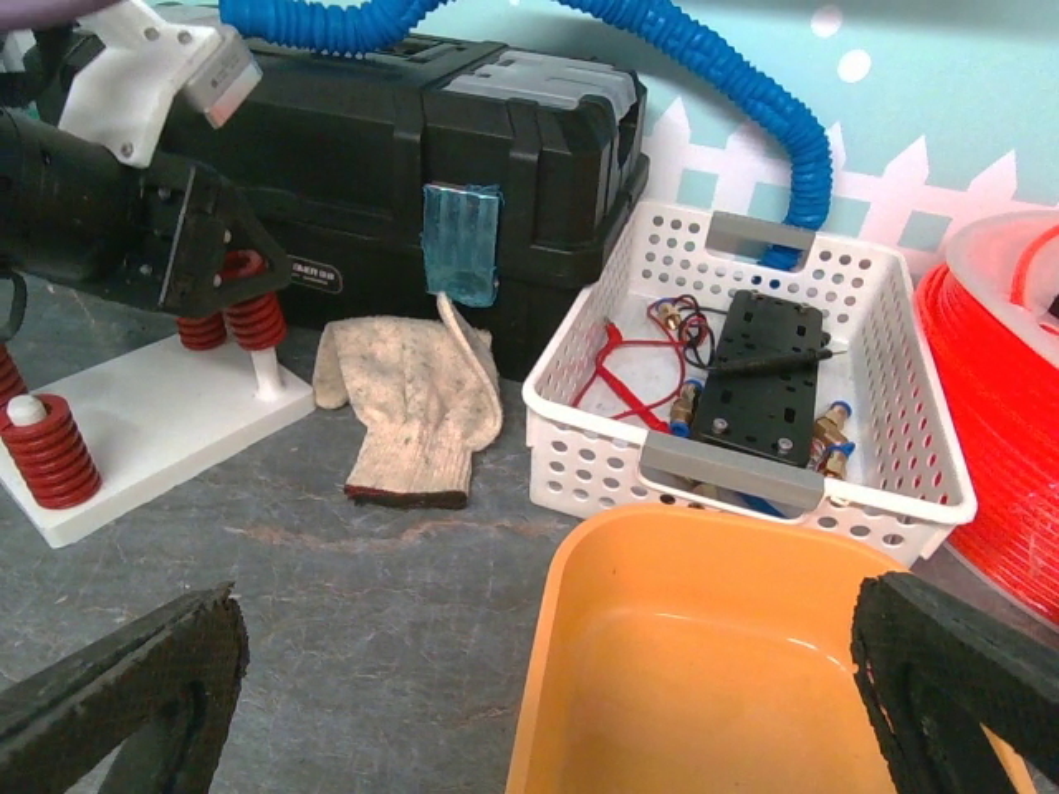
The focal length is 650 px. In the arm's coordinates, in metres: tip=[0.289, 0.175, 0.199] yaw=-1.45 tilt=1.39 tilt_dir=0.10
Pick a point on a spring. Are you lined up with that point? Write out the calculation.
Spring: at (252, 320)
Where the gripper would land if lowered straight down: below the picture
Error right in the picture ≈ -0.147 m
Error up in the picture ≈ 0.249 m
Picture right, in the arm's axes = (cos(yaw), sin(yaw)) = (cos(-1.45), sin(-1.45)) = (0.121, -0.993)
Picture up, in the arm's axes = (-sin(yaw), cos(yaw)) = (0.993, 0.121)
Move = error right × picture right + error up × picture up = -0.147 × (0.121, -0.993) + 0.249 × (0.993, 0.121) = (0.229, 0.176) m
Goal = tip + move = (0.289, 0.175) + (0.229, 0.176) = (0.518, 0.351) m
Length of the move = √(0.229² + 0.176²) = 0.289 m
Lined up (within 0.02 m)? 0.289 ≥ 0.02, so no
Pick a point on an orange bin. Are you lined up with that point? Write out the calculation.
Orange bin: at (712, 662)
Where the gripper would land if lowered straight down: below the picture
Error right in the picture ≈ 0.097 m
Error up in the picture ≈ 0.103 m
Picture right, in the arm's axes = (cos(yaw), sin(yaw)) = (cos(-1.45), sin(-1.45)) = (0.121, -0.993)
Picture up, in the arm's axes = (-sin(yaw), cos(yaw)) = (0.993, 0.121)
Move = error right × picture right + error up × picture up = 0.097 × (0.121, -0.993) + 0.103 × (0.993, 0.121) = (0.114, -0.084) m
Goal = tip + move = (0.289, 0.175) + (0.114, -0.084) = (0.403, 0.091) m
Length of the move = √(0.114² + (-0.084)²) = 0.142 m
Lined up (within 0.02 m)? 0.142 ≥ 0.02, so no
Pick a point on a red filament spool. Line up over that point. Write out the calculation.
Red filament spool: at (1010, 381)
Where the gripper would land if lowered straight down: below the picture
Error right in the picture ≈ 0.242 m
Error up in the picture ≈ 0.200 m
Picture right, in the arm's axes = (cos(yaw), sin(yaw)) = (cos(-1.45), sin(-1.45)) = (0.121, -0.993)
Picture up, in the arm's axes = (-sin(yaw), cos(yaw)) = (0.993, 0.121)
Move = error right × picture right + error up × picture up = 0.242 × (0.121, -0.993) + 0.200 × (0.993, 0.121) = (0.228, -0.216) m
Goal = tip + move = (0.289, 0.175) + (0.228, -0.216) = (0.517, -0.041) m
Length of the move = √(0.228² + (-0.216)²) = 0.314 m
Lined up already (within 0.02 m)? 0.314 ≥ 0.02, so no
